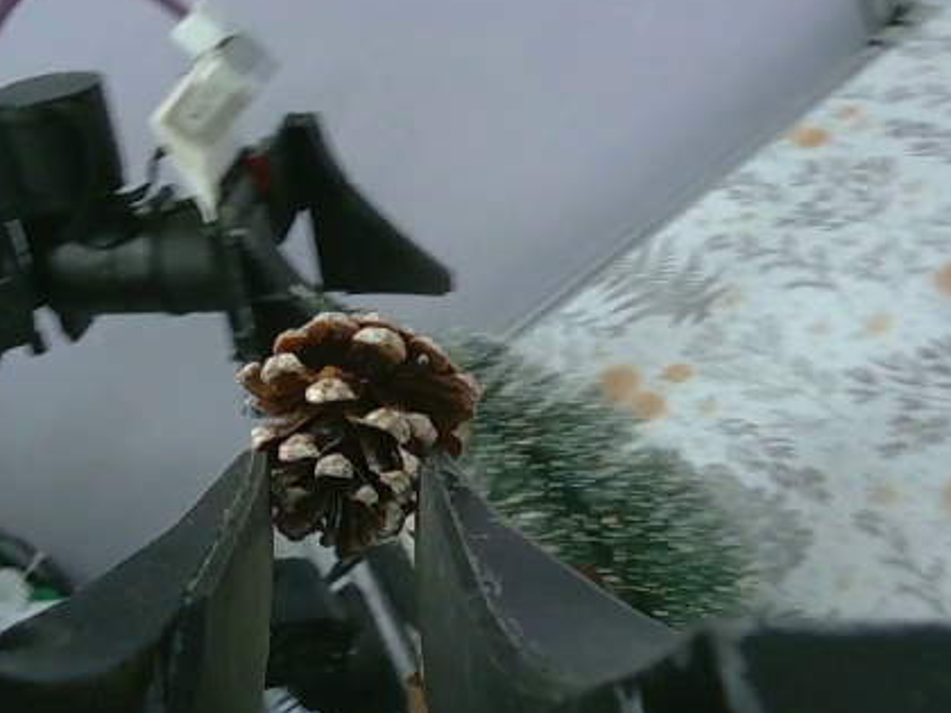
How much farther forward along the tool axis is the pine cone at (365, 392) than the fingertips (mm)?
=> 17
